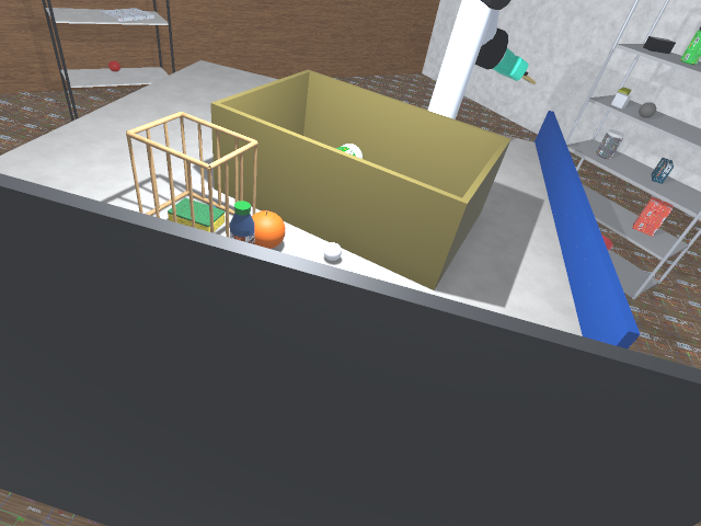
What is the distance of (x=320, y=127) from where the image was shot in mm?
1327

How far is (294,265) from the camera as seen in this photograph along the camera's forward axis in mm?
446

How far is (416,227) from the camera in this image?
885 mm

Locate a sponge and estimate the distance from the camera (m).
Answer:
[199, 215], 0.967 m

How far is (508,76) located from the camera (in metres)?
1.38

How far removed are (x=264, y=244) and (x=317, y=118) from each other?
22.06 inches

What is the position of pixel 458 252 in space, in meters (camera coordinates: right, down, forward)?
(0.261, -0.025, 1.070)

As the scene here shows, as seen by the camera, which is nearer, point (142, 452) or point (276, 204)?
point (142, 452)

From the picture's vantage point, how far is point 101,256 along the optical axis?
0.50 metres

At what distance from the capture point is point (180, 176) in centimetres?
113.1

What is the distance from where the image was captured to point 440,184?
123.6 cm

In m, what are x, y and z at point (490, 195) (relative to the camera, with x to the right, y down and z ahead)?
(0.419, -0.202, 1.324)

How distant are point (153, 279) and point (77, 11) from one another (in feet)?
8.23

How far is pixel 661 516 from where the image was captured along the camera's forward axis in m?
0.55

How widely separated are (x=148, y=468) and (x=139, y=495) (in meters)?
0.15

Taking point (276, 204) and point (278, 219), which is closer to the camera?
point (278, 219)

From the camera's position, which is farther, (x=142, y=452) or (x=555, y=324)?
(x=555, y=324)

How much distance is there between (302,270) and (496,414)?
277 mm
